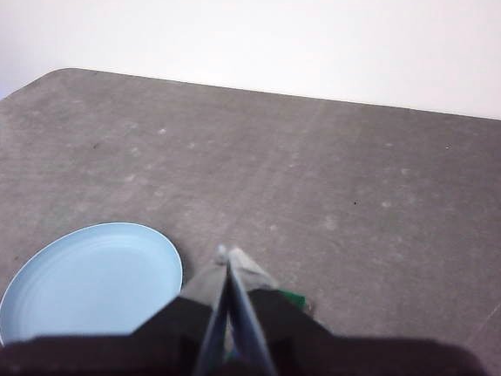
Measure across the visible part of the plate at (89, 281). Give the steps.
Physical size: about 19.4 cm
Edges: (7, 287), (182, 272)
Apparent size = sqrt((182 - 7)^2 + (287 - 272)^2) = 176 px
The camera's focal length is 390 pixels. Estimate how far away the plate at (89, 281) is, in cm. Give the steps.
Depth = focal length * physical size / apparent size = 390 * 19.4 / 176 = 43.0 cm
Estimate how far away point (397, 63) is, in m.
0.700
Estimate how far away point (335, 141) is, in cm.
67.1
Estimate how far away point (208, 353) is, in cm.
8.9
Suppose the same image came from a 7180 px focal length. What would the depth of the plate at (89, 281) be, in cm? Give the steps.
Depth = focal length * physical size / apparent size = 7180 * 19.4 / 176 = 791.4 cm
